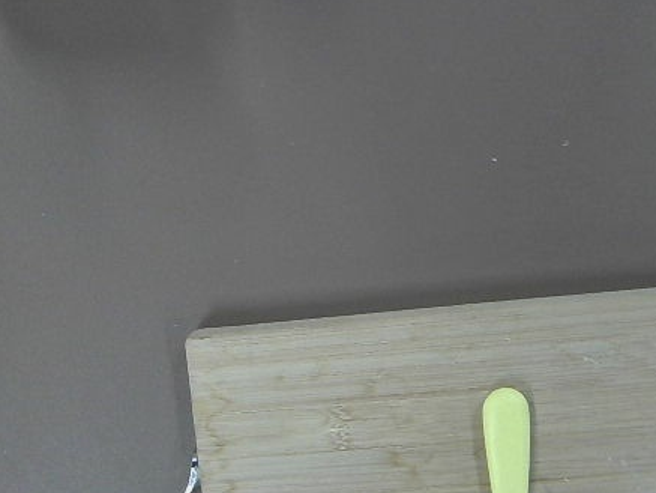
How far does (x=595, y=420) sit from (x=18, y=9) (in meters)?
0.349

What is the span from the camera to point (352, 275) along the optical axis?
353mm

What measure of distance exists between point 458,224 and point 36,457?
9.78 inches

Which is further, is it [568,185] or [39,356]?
[39,356]

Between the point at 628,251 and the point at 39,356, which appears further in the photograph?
the point at 39,356

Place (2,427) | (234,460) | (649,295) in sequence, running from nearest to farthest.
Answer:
(649,295), (234,460), (2,427)

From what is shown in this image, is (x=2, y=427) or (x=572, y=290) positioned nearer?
(x=572, y=290)

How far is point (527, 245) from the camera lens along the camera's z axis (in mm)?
345

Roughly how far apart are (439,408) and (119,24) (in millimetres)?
247

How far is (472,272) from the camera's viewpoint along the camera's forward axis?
0.348m

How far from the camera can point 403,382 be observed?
1.113ft

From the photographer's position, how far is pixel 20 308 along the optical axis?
0.366 m

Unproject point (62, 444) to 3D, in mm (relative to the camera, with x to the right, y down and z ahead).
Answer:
(-137, 102, 371)

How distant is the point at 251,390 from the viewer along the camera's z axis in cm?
34.6

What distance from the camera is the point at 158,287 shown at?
360 mm

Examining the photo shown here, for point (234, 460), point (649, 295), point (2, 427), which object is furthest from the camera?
point (2, 427)

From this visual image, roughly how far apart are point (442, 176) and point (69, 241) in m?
0.192

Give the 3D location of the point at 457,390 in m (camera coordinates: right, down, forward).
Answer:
(0.062, 0.069, 0.337)

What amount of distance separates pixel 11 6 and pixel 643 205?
1.088 feet

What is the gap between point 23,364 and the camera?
0.369 meters

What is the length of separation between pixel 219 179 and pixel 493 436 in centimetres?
18.2

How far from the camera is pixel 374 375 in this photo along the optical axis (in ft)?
1.116

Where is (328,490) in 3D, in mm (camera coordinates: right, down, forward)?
(0, 119, 346)
